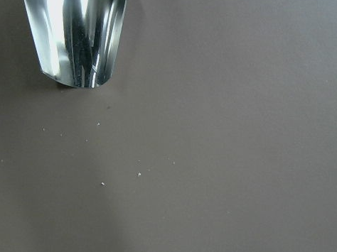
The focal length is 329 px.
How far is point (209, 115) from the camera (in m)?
0.347
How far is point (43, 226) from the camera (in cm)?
34.6
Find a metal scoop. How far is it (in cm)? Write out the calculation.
Location: (75, 17)
Edges: (27, 19), (123, 19)
Apparent span = 123 - 27 = 96 px
Physical span ≈ 8.7 cm
Depth = focal length × physical span / apparent span = 329 × 8.7 / 96 = 29.8 cm
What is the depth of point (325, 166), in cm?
35.4
